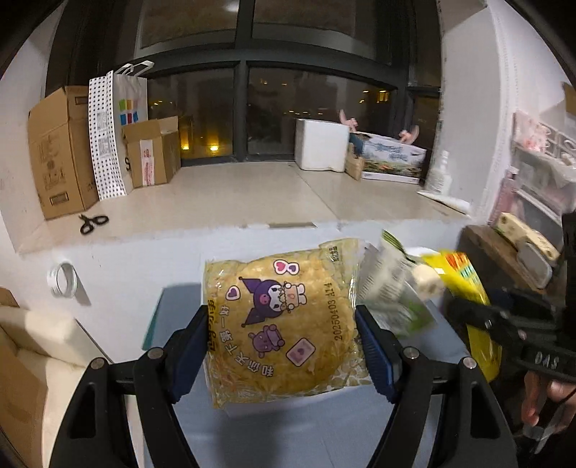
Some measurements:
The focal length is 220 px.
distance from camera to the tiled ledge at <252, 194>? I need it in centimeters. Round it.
52
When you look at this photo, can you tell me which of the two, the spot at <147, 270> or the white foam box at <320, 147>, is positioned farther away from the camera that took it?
white foam box at <320, 147>
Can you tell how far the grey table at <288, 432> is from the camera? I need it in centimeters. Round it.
21
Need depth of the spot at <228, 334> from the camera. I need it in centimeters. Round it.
10
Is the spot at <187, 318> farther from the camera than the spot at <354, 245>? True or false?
true
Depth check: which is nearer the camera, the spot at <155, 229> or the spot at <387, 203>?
spot at <155, 229>
